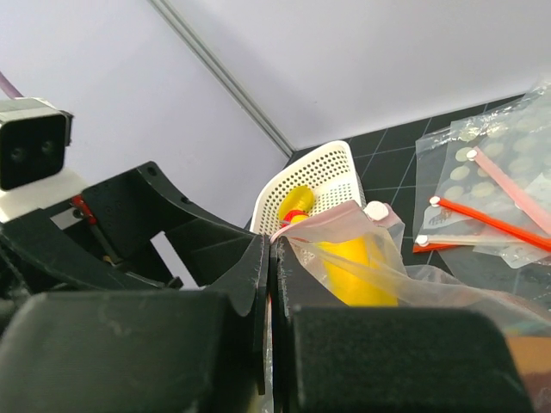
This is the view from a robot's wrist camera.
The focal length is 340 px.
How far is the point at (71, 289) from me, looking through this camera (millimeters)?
157
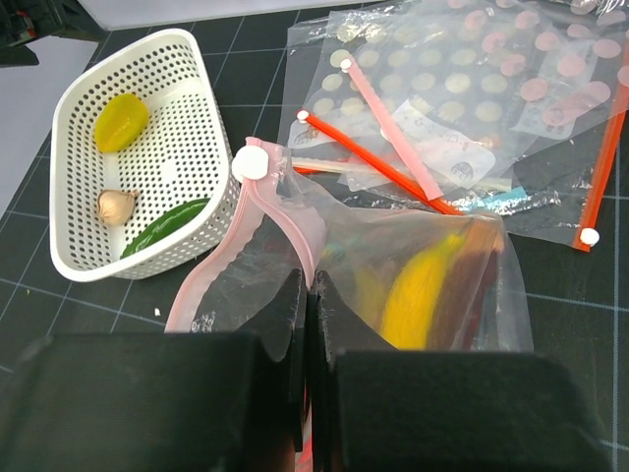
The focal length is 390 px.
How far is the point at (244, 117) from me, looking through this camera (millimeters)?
551
